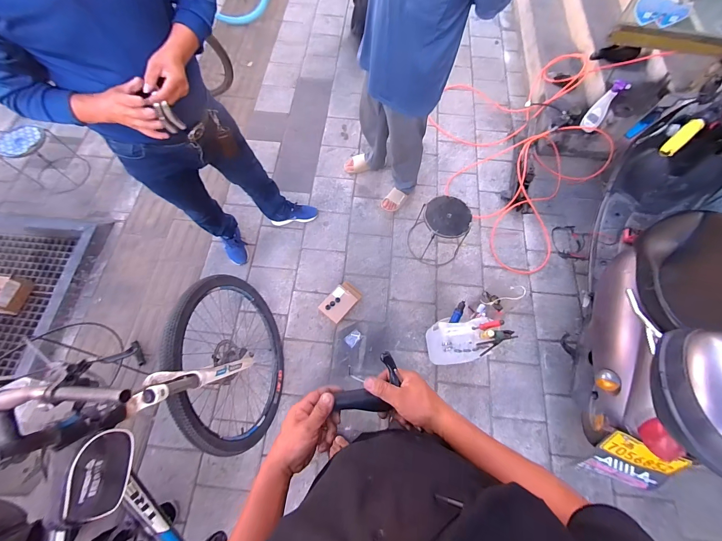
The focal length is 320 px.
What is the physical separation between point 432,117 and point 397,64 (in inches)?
44.23

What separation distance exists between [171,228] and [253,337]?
0.903 metres

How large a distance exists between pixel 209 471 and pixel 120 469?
0.748m

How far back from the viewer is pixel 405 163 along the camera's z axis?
1452 mm

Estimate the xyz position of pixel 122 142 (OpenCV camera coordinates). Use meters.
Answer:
(-0.692, -0.372, 0.916)

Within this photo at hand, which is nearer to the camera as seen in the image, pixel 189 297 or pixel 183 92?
pixel 183 92

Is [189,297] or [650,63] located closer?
[189,297]

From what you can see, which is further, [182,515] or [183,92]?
[182,515]

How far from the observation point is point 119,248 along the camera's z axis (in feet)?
5.473

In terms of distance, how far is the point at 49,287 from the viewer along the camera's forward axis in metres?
1.605

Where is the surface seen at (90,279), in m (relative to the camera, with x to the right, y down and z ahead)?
(-1.354, 0.045, 1.581)

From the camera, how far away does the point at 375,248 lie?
1.727 metres

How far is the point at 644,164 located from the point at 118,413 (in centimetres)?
215.4

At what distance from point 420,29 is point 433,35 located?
0.044m

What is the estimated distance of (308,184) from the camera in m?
1.887

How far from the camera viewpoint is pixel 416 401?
512 millimetres

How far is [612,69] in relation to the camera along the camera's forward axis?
182.6 centimetres

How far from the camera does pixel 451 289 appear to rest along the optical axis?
166.4 centimetres

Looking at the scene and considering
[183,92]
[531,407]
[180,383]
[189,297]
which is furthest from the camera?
[531,407]

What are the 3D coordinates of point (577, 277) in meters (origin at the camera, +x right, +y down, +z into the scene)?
(1.140, 0.037, 1.660)

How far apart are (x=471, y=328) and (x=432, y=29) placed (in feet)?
3.303

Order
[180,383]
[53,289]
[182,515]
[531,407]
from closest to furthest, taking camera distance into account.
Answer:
[180,383] < [182,515] < [531,407] < [53,289]

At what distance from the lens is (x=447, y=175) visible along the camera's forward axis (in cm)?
193.3
